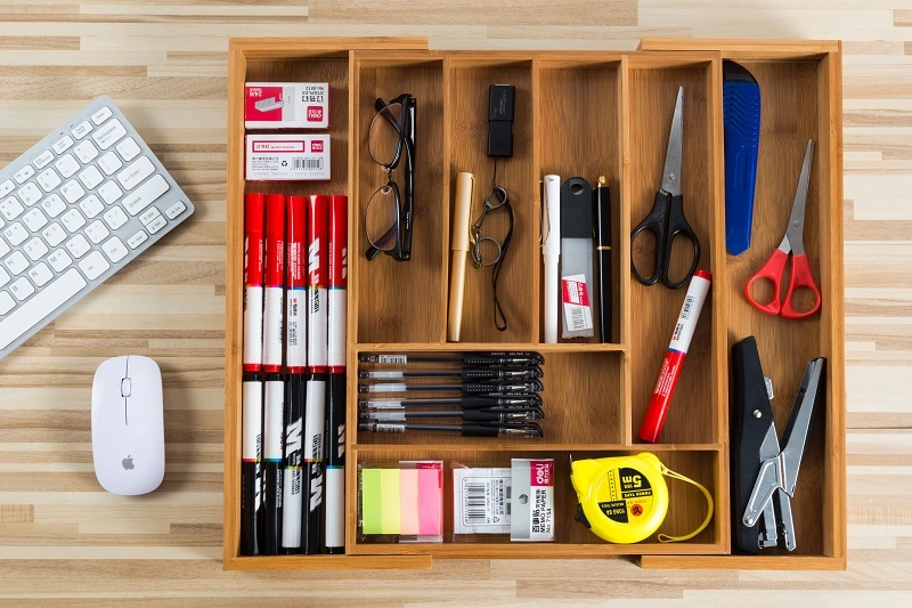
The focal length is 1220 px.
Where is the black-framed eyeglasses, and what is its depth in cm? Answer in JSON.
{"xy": [389, 194], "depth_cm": 100.7}
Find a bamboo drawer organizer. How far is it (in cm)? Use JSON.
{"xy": [579, 375], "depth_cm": 100.3}
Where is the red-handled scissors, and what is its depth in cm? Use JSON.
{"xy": [783, 256], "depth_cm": 99.6}
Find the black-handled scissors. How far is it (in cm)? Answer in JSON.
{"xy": [669, 210], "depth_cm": 99.6}
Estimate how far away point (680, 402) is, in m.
0.999
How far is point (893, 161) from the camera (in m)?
1.037
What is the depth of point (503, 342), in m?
0.993
